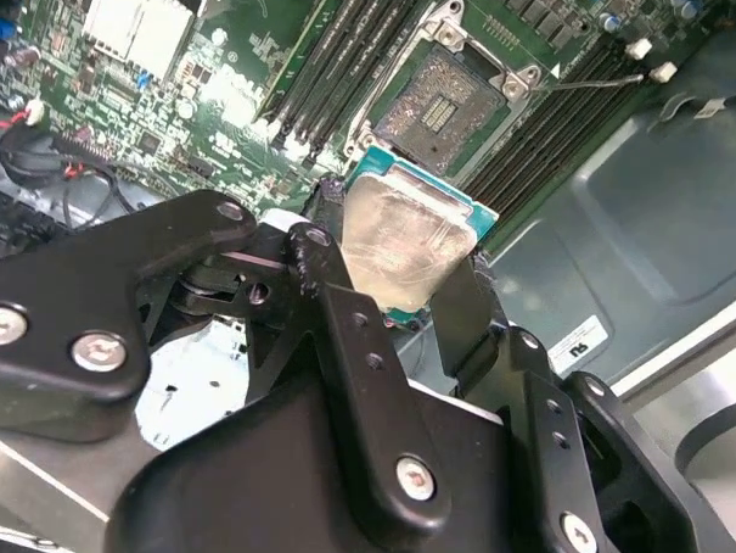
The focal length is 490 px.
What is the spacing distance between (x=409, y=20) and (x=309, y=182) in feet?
0.356

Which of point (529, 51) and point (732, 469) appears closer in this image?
point (529, 51)

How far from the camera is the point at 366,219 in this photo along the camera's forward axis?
142mm

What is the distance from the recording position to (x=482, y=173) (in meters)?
0.294

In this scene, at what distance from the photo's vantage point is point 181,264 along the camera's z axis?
87 mm

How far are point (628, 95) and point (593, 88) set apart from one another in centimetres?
2.1

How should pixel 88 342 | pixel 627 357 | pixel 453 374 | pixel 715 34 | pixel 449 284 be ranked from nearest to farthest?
1. pixel 88 342
2. pixel 453 374
3. pixel 449 284
4. pixel 627 357
5. pixel 715 34

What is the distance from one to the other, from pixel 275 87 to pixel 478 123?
116 mm

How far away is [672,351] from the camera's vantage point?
0.179 metres

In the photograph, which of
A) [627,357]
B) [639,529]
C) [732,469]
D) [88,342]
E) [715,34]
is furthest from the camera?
[732,469]

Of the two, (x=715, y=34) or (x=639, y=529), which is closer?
(x=639, y=529)

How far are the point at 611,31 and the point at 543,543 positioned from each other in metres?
0.260

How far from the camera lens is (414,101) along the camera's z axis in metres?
0.268

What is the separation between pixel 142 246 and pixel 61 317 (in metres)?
0.022

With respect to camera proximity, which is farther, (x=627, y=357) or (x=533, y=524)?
(x=627, y=357)

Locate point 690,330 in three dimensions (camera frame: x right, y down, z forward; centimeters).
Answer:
(11.8, 2.0, 17.5)

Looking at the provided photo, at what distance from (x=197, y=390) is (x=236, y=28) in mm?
207

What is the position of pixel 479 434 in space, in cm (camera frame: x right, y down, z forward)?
(2.0, 2.8, 8.6)

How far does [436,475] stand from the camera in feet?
0.212

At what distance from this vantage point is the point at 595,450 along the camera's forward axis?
0.102m

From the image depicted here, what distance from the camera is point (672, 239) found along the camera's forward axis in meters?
0.217

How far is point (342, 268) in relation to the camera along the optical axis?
0.107 metres

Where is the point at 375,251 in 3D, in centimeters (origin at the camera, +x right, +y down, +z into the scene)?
(0.2, -0.8, 14.9)
